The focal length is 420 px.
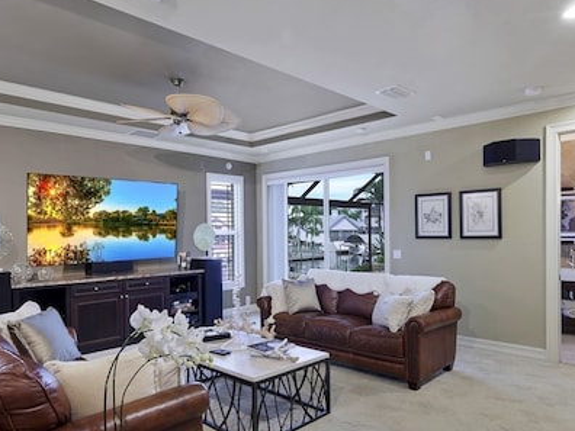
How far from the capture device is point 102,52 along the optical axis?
379 cm

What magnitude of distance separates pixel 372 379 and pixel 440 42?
2948mm

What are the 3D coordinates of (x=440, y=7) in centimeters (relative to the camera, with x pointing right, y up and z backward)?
(97, 131, -274)

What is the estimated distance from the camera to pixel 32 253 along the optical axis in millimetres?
5163

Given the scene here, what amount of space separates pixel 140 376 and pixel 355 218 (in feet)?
16.5

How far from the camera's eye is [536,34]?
10.1 feet

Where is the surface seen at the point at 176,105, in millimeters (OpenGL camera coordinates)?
(-955, 946, -3782)

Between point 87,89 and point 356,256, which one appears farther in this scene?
point 356,256

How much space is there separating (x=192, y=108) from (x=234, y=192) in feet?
12.1

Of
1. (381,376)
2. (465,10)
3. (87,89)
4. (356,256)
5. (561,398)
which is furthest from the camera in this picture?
(356,256)

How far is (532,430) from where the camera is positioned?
9.33 feet

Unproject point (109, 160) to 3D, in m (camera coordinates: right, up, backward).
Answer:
(-2.42, 0.74, -5.96)

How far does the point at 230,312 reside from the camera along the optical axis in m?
7.19

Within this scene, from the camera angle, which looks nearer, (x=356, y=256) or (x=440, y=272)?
(x=440, y=272)

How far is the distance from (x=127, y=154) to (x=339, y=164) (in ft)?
10.1

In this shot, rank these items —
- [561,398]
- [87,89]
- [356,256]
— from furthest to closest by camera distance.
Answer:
[356,256]
[87,89]
[561,398]

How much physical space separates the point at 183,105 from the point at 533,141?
3655 millimetres

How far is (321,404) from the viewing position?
3.35 metres

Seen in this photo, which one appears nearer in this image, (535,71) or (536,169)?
(535,71)

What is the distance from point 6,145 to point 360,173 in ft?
14.9

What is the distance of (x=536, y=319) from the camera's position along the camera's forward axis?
4.49 meters

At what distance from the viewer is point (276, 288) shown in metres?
4.94

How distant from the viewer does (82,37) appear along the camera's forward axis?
350 centimetres
